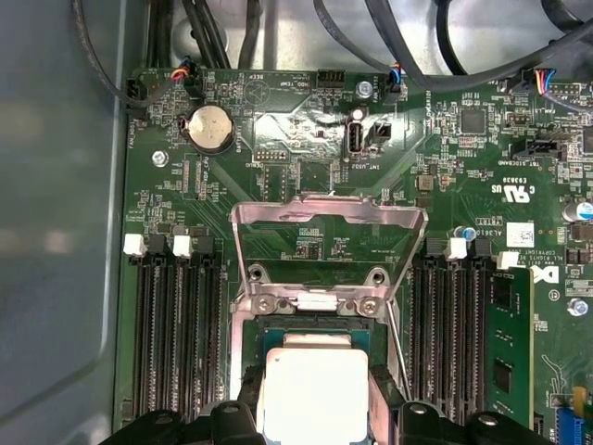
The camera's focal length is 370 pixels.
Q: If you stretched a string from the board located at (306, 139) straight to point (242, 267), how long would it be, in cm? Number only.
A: 6.6
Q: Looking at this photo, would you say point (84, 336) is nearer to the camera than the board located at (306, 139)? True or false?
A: True.
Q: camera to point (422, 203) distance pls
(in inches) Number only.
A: 6.7
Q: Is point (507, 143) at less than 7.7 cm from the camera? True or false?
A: False.
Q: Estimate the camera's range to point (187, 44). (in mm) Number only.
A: 190
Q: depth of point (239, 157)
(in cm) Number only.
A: 17.1
